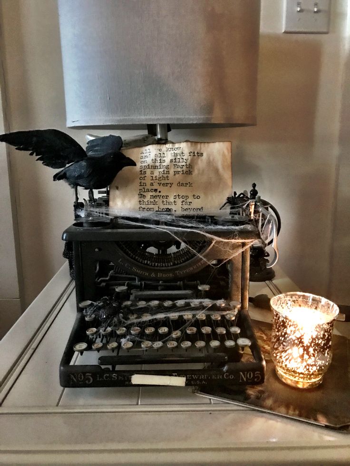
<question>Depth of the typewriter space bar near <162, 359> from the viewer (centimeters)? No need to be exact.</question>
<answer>62 cm</answer>
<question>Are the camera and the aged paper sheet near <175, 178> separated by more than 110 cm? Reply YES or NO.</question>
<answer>NO</answer>
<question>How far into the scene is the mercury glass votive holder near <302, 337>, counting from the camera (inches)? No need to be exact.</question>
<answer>24 in</answer>
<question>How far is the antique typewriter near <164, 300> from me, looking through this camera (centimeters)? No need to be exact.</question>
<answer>74 cm</answer>
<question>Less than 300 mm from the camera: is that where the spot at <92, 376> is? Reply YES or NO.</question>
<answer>NO</answer>
